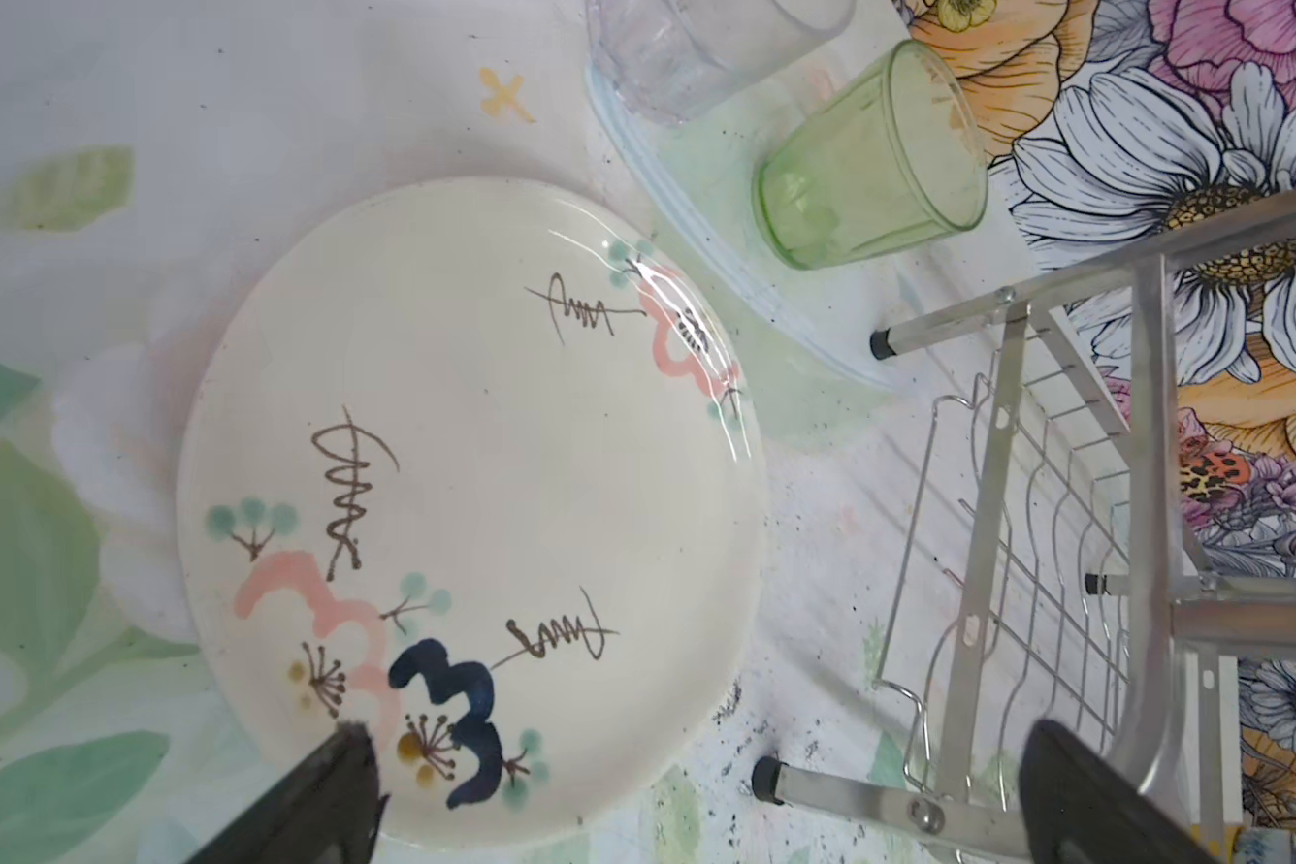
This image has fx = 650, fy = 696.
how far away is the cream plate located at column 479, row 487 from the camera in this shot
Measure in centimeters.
Close to 21.5 cm.
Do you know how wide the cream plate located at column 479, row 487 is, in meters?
Close to 0.192 m.
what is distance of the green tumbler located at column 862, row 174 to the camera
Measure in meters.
0.281 m or so.
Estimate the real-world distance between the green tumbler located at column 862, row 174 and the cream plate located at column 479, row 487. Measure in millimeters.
They're about 196 mm apart.
